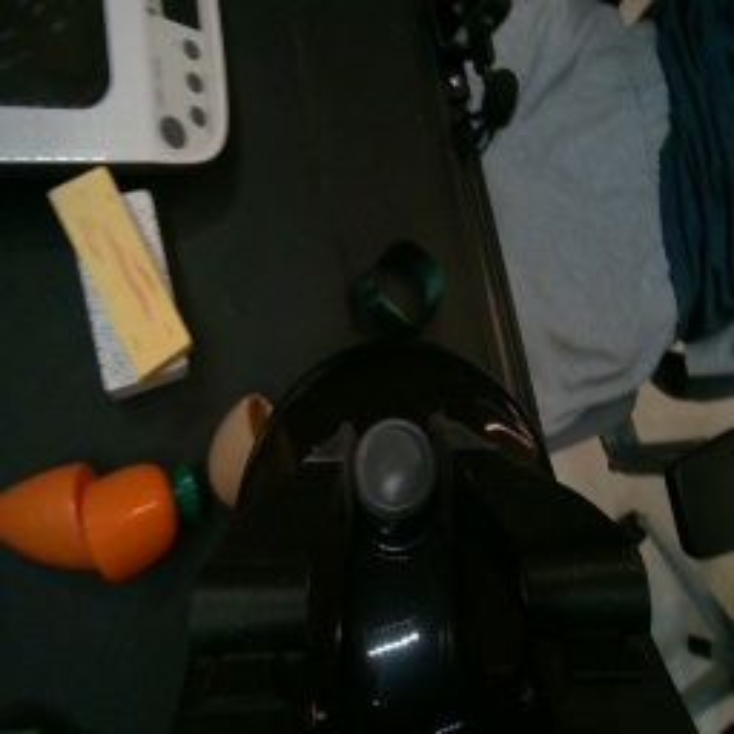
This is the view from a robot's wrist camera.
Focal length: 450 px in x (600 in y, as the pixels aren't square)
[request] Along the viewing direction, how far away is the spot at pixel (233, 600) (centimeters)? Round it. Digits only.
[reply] 7
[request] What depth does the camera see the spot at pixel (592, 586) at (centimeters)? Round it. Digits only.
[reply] 7
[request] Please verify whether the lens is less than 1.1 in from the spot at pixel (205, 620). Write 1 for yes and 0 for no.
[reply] 0
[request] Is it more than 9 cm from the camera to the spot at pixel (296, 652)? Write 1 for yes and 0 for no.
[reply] 0
